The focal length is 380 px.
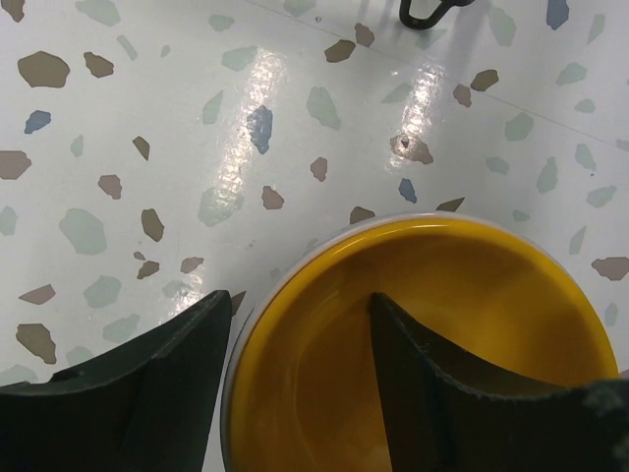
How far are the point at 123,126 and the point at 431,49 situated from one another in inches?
5.37

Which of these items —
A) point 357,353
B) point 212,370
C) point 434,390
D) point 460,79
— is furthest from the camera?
point 460,79

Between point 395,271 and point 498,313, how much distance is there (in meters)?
0.04

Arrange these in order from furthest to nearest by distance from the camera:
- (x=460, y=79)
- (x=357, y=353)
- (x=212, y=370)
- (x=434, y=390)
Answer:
(x=460, y=79)
(x=357, y=353)
(x=212, y=370)
(x=434, y=390)

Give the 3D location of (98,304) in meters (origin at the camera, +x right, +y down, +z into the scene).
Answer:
(-0.093, 0.027, 0.160)

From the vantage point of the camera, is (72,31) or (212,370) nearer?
(212,370)

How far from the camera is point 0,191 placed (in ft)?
0.50

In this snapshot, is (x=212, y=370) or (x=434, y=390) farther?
(x=212, y=370)

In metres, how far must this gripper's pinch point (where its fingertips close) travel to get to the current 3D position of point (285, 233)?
0.03

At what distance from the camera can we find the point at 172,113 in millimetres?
159

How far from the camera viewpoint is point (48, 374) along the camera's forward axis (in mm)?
159

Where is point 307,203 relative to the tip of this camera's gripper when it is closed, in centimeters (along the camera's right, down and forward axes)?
(0.2, -4.0, 1.8)

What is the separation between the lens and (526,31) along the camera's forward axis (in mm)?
172

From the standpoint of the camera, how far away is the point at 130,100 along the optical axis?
15.6 cm

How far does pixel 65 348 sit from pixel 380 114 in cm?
16.8

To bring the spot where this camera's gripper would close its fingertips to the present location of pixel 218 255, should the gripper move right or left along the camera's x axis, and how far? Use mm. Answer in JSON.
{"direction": "left", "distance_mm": 35}

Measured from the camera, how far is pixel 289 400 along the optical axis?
0.455 feet

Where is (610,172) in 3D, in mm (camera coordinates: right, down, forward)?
(138, -32, 181)

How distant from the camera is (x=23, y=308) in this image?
0.514ft

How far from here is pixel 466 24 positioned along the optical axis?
0.17 m

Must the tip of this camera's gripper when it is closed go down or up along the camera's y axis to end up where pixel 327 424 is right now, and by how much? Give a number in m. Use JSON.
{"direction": "down", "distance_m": 0.046}

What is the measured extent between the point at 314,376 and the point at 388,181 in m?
0.09

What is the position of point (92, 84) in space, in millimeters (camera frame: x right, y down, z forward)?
(-93, -63, 155)

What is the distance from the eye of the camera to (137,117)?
0.16 metres

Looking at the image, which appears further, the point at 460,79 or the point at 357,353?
the point at 460,79

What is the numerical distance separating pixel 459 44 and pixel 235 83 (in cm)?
10.1
